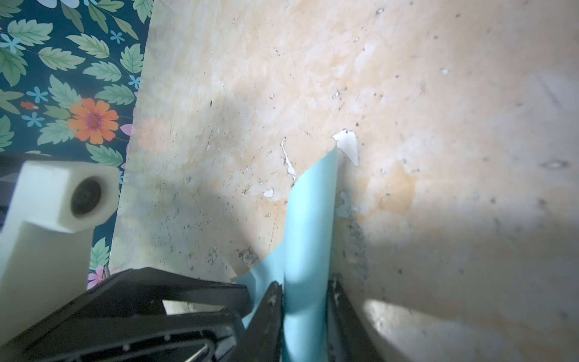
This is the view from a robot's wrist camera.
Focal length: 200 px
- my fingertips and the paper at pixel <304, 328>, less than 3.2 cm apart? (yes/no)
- yes
